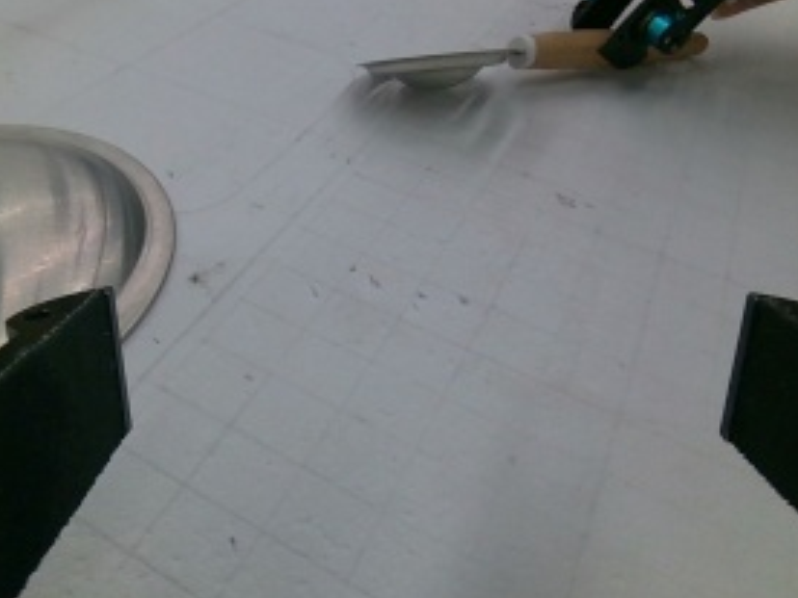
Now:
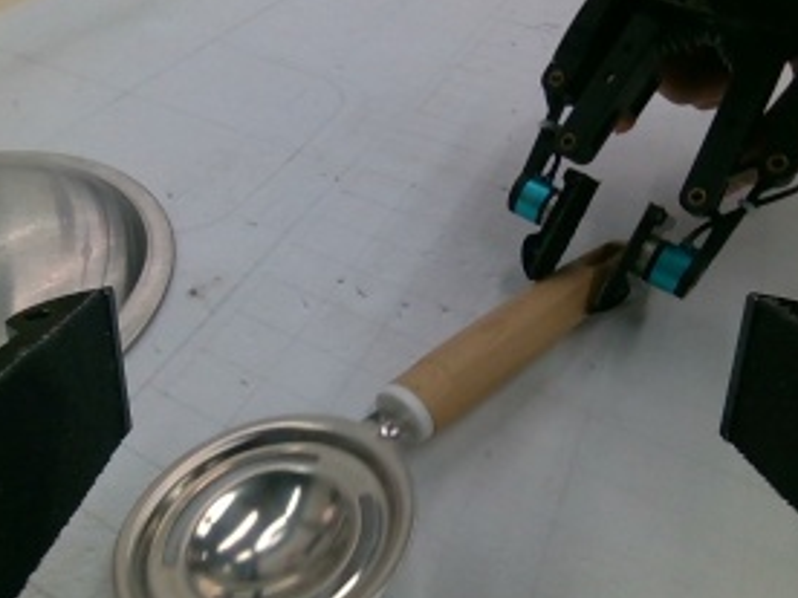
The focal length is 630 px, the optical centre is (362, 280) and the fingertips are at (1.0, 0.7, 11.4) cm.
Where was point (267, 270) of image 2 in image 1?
[274, 256]
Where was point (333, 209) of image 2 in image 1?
[345, 193]
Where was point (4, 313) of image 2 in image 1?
out of view
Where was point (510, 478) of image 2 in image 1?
[536, 487]
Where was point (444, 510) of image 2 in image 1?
[465, 521]
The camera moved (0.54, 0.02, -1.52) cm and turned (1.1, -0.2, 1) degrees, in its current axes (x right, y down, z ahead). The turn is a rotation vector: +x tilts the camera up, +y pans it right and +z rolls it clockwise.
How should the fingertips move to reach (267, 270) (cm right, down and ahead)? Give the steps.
Match in image 1: (274, 256)
Lens distortion: small
Corrected for the turn = (274, 256) rotated by (-1.1, 0.2, -1) degrees = (276, 270)
Parallax in x = 276 − 267 = 9 px, too small to triangulate
Estimated depth ≈ 23.4 cm
Right of the camera = (x − centre x) × depth ÷ focal length = (267 − 362) × 23.4 ÷ 630 = -3.5 cm
Down from the camera = (y − centre y) × depth ÷ focal length = (270 − 280) × 23.4 ÷ 630 = -0.4 cm
From the fingertips = (right, down, depth) − fingertips = (-3.5, -0.4, 23.4) − (1.0, 0.7, 11.4) = (-4.5, -1.1, 12.0) cm
If I closed now, would that point be between the fingertips? no
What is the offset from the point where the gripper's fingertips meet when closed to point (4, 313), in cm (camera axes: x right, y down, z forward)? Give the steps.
Match in image 1: out of view, so can't triangulate
Estimated depth ≈ 20.7 cm
Right of the camera = (x − centre x) × depth ÷ focal length = (4 − 362) × 20.7 ÷ 630 = -11.8 cm
Down from the camera = (y − centre y) × depth ÷ focal length = (313 − 280) × 20.7 ÷ 630 = 1.1 cm
From the fingertips = (right, down, depth) − fingertips = (-11.8, 1.1, 20.7) − (1.0, 0.7, 11.4) = (-12.8, 0.4, 9.3) cm
If I closed now, would that point be between the fingertips? no
